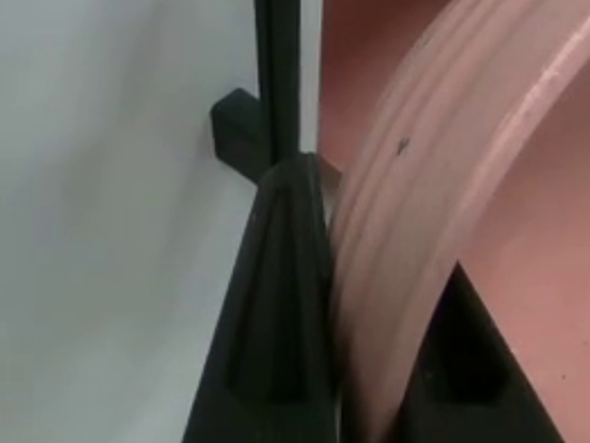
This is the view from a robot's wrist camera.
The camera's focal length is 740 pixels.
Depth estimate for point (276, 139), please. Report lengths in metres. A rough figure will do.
Around 0.19 m
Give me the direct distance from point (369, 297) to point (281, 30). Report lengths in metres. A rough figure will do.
Around 0.10 m
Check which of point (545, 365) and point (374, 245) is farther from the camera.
Point (545, 365)
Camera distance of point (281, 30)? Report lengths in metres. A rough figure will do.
Around 0.17 m
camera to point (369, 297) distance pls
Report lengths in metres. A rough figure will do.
Around 0.09 m
